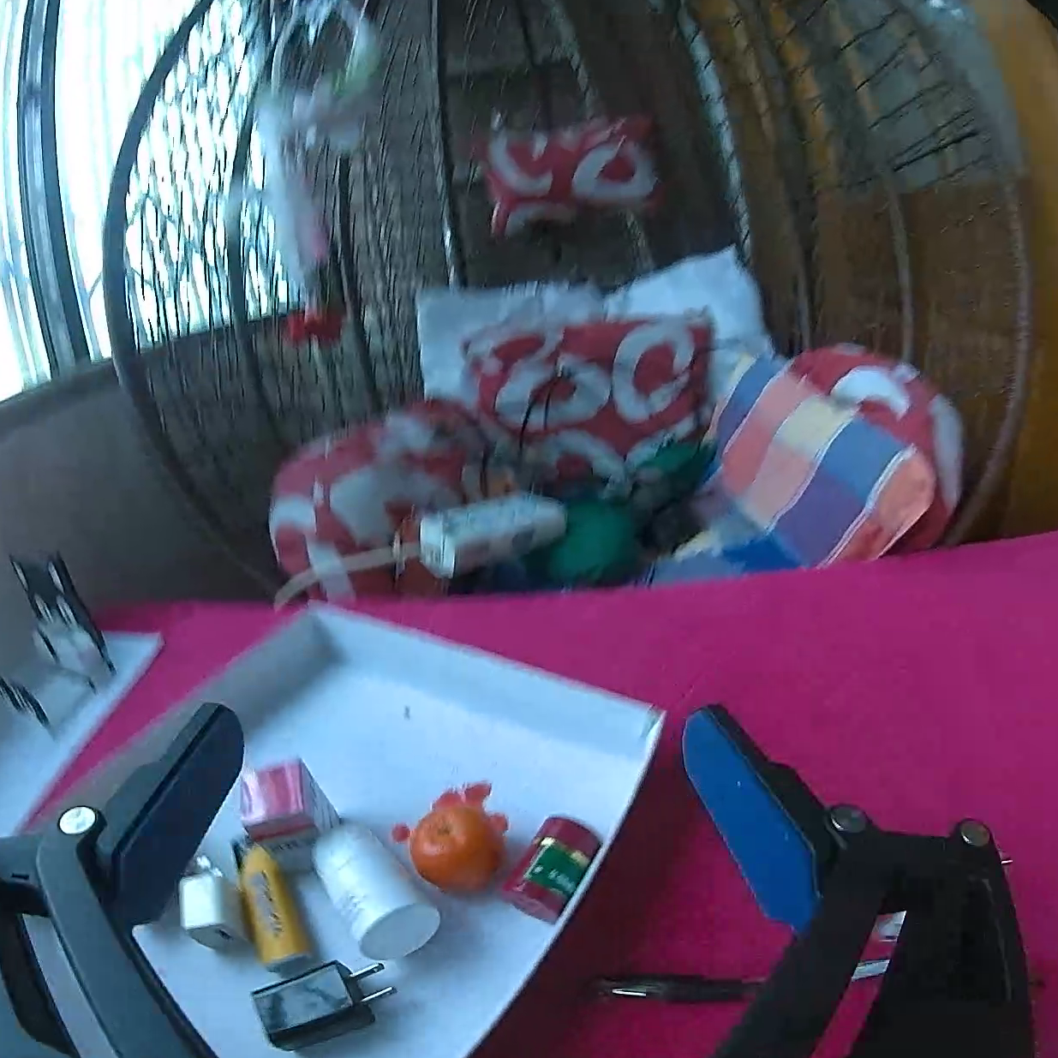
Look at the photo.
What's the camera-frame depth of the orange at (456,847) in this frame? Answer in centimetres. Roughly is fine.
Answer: 20 centimetres, roughly.
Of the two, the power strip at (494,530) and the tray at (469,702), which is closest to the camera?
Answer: Looks like the tray.
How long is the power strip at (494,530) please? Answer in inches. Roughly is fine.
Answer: 5 inches or so.
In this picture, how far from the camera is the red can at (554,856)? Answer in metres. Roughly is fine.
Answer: Maybe 0.19 metres.
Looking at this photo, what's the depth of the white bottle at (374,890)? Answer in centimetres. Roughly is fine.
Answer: Roughly 18 centimetres from the viewpoint.
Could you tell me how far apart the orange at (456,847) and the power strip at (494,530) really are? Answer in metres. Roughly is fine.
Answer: About 0.29 metres.
